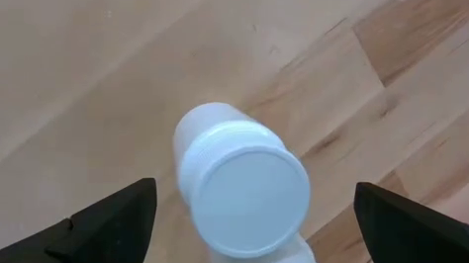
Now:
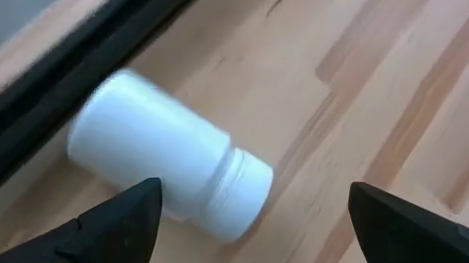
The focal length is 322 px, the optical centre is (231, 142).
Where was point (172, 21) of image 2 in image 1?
out of view
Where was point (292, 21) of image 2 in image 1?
out of view
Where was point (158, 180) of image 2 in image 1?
on the gripper
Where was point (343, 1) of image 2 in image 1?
out of view
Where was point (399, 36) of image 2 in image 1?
out of view
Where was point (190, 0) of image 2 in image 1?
out of view
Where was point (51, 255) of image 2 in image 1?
on the gripper
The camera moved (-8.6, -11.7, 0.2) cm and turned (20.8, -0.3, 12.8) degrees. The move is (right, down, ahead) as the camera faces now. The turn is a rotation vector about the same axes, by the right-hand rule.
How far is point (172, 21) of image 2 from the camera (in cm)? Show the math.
Match in image 1: out of view, so can't triangulate
Estimated depth: about 15.8 cm
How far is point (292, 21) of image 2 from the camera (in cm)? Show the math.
Match in image 1: out of view, so can't triangulate
Estimated depth: about 17.3 cm
